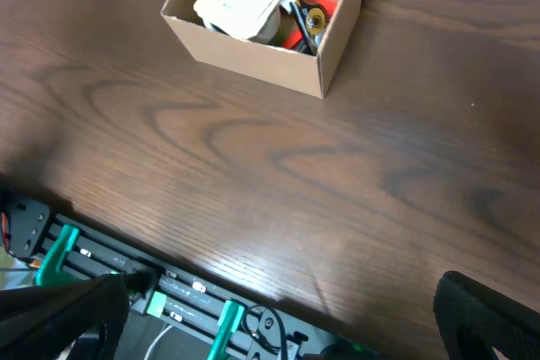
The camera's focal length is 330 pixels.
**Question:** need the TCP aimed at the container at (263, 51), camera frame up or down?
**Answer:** Nudge it up.

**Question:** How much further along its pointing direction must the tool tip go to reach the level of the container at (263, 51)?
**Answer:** Approx. 0.302 meters.

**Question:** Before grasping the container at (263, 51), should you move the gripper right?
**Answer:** Nope.

